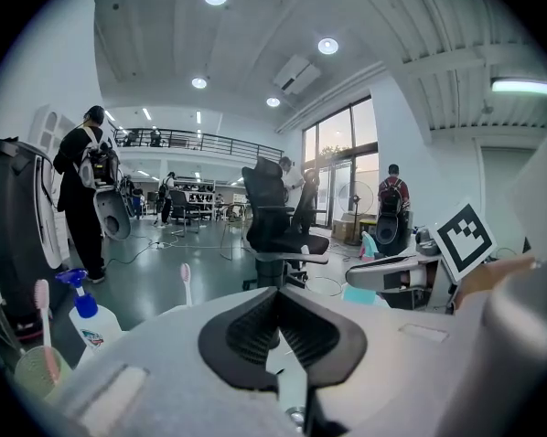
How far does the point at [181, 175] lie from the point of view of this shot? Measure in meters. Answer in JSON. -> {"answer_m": 5.47}
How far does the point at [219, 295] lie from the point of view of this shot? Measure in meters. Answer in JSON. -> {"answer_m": 0.96}
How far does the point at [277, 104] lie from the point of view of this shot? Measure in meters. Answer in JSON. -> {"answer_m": 4.40}
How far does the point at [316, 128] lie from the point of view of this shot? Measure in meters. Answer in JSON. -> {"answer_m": 4.86}
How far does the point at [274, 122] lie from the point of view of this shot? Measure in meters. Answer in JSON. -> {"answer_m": 5.67}
